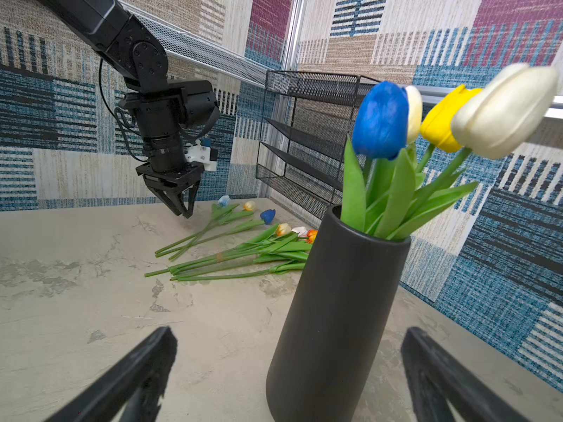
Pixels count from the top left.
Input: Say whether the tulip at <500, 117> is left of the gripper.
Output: No.
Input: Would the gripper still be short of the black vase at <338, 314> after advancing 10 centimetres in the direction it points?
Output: No.
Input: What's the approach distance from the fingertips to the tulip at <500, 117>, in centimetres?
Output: Close to 6.3 centimetres.
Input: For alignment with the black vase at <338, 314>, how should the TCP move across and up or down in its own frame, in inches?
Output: The gripper should go 1.6 inches to the right and 2.6 inches down.
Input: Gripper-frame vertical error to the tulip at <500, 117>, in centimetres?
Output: The up/down offset of the tulip at <500, 117> from the tool axis, in the gripper's frame, is 7.2 centimetres up.
